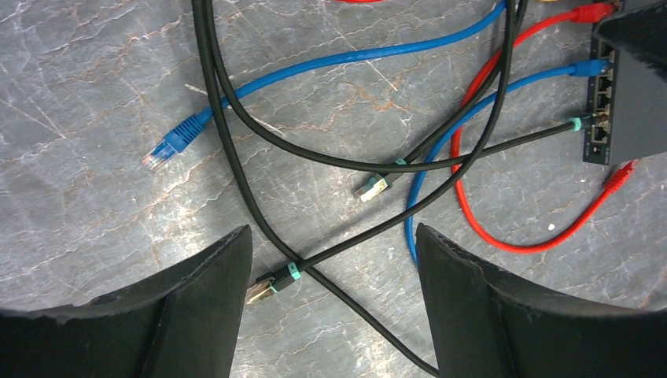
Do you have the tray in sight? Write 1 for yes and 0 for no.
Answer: 0
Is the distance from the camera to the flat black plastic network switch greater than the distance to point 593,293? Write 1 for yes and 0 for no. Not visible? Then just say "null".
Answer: 0
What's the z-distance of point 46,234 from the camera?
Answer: Estimated at 204 millimetres.
